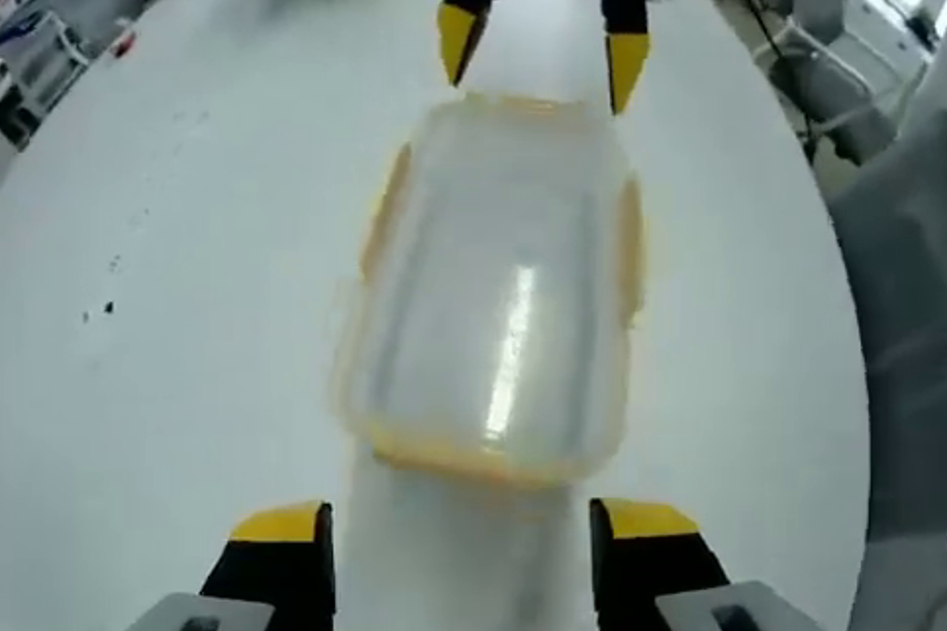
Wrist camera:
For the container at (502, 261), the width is 0.166 meters.
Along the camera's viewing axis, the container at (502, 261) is 0.245 meters out.
